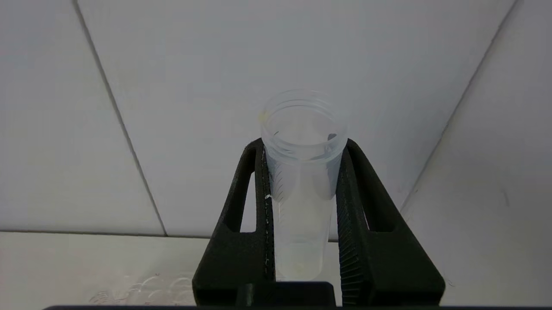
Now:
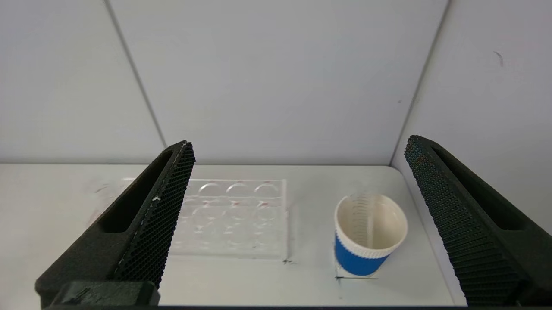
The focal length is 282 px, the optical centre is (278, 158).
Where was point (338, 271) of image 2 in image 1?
out of view
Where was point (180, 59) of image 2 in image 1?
[183, 151]
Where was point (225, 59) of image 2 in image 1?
[230, 153]
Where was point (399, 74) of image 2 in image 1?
[400, 171]
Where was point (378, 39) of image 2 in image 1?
[383, 143]
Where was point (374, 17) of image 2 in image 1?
[380, 127]
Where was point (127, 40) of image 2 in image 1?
[130, 134]
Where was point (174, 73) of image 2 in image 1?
[176, 163]
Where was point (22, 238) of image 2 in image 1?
out of view
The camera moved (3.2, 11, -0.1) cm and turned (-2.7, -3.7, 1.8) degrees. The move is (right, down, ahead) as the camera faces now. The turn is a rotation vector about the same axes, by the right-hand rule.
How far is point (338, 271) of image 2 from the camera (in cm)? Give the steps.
Same point in image 1: out of view, so can't triangulate
Depth ≈ 35.3 cm
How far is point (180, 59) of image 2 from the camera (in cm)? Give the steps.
Same point in image 1: (183, 151)
Lens distortion: small
Without the rotation = (183, 151) rotated by (2.7, 3.7, -1.8) degrees = (202, 141)
Parallax in y = 141 - 59 = 82 px
Pixels from centre = 141 - 158 = -17 px
Depth = (focal length · move down - pixels from centre · move ahead) / parallax = (282 · 11 - (-17) · (-0.1)) / 82 = (3102 - 1.7) / 82 = 3100.3 / 82 = 37.8 cm
